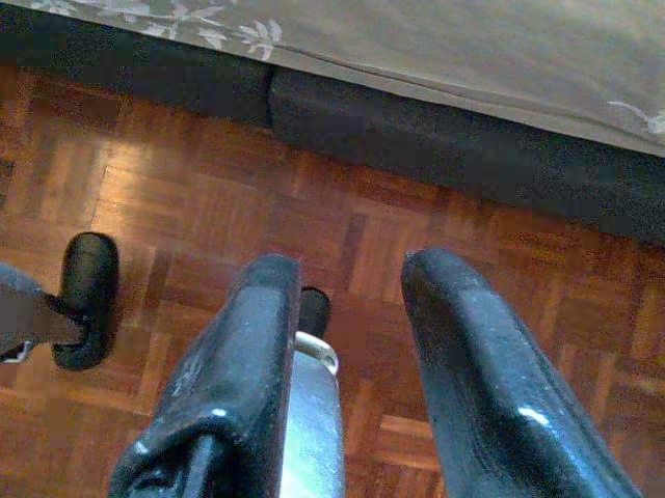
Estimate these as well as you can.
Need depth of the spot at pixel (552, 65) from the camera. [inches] 13.8 inches
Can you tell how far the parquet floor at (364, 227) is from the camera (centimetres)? 68.1 centimetres
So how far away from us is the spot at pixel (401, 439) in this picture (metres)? 0.699 metres
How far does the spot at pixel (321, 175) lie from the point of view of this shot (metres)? 0.671 metres
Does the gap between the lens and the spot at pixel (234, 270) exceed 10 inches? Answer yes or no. yes
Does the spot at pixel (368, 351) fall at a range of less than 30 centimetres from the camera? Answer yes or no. no
